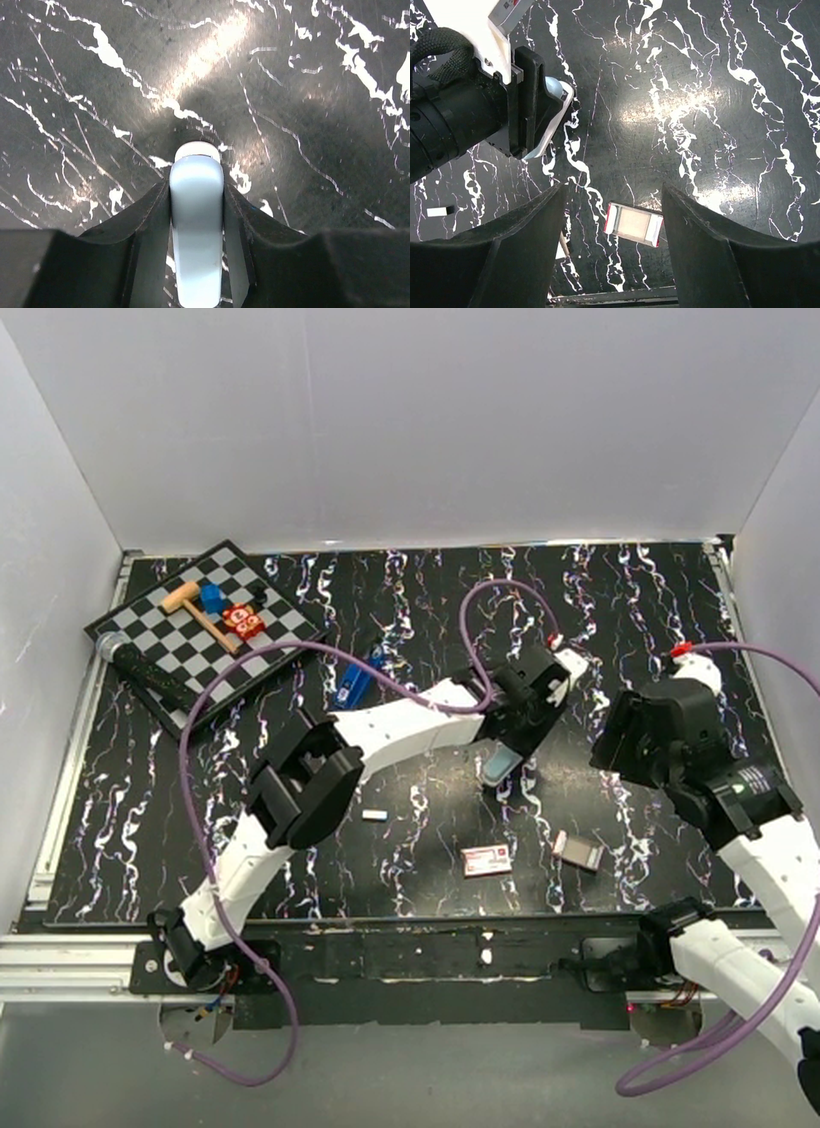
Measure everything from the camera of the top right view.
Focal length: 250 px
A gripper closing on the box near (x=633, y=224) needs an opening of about 4.3 cm.
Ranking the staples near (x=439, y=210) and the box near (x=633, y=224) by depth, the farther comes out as the staples.
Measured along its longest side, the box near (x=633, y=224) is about 6.7 cm.
